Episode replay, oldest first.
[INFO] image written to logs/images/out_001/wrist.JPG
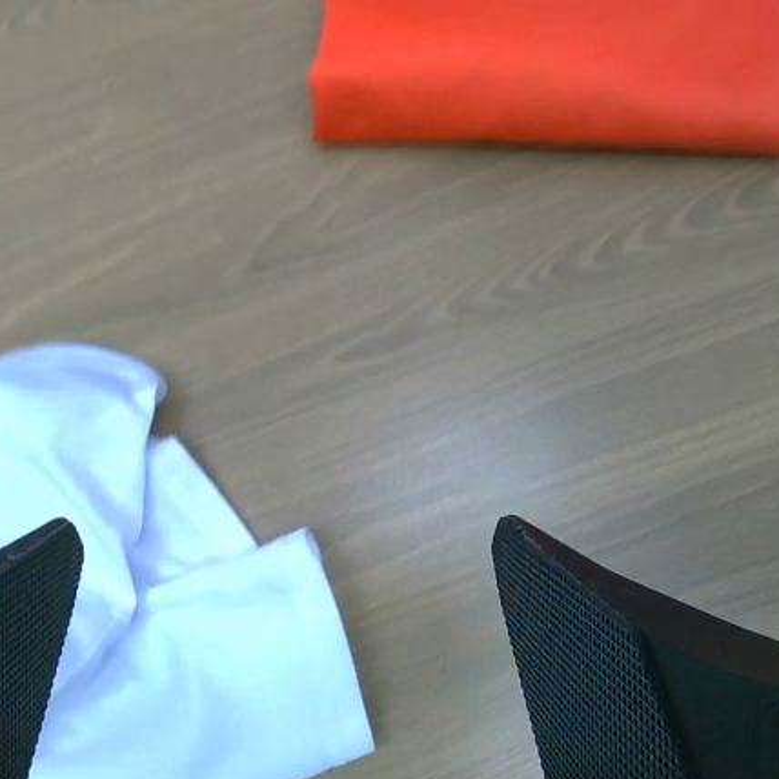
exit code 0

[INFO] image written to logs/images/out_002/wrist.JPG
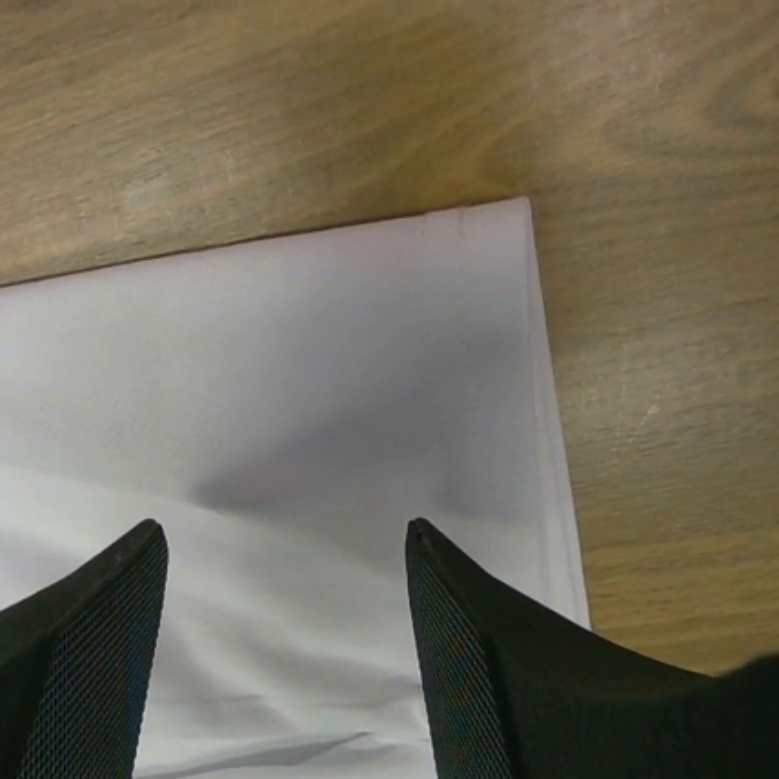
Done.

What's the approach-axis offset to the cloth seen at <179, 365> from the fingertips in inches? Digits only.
1.5
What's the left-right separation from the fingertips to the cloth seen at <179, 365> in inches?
0.9 left
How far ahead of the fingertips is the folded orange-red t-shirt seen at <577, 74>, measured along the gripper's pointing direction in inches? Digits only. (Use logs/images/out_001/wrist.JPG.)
9.6
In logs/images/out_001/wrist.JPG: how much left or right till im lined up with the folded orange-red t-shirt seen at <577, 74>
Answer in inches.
5.0 right
